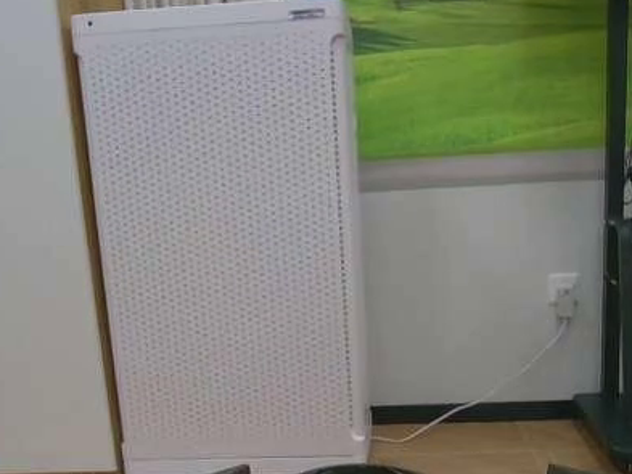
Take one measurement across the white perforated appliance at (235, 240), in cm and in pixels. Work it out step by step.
Real span ≈ 55.3 cm
Edge pixels: (102, 250), (357, 231)
Span in pixels = √((357 − 102)² + (250 − 231)²) = 256 px
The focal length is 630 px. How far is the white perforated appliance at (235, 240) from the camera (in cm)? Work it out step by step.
Distance from the camera = focal length × real span / span in pixels = 630 × 55.3 / 256 = 136.1 cm
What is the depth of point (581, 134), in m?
1.711
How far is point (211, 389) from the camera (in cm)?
140.2
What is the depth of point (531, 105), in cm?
170.5
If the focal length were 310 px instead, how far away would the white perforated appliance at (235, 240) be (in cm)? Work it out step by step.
Distance from the camera = focal length × real span / span in pixels = 310 × 55.3 / 256 = 67.0 cm
